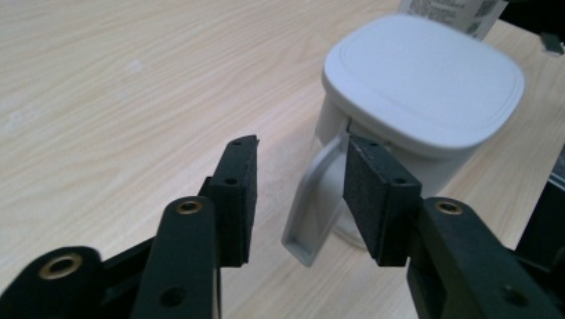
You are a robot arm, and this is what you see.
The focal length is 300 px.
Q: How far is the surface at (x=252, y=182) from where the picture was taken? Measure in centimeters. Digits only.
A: 9.6
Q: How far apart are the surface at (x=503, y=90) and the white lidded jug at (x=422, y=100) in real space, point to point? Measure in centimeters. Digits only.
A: 4.1
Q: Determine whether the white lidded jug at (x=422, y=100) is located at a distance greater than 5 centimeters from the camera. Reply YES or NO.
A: YES
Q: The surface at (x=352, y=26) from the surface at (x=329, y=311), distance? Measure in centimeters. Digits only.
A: 32.6
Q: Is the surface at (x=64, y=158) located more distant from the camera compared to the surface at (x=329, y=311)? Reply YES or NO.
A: YES
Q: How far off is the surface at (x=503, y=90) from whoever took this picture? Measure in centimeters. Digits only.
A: 12.6
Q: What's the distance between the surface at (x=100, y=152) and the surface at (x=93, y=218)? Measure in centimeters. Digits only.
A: 5.6
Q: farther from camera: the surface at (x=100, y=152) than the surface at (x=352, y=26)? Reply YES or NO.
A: NO
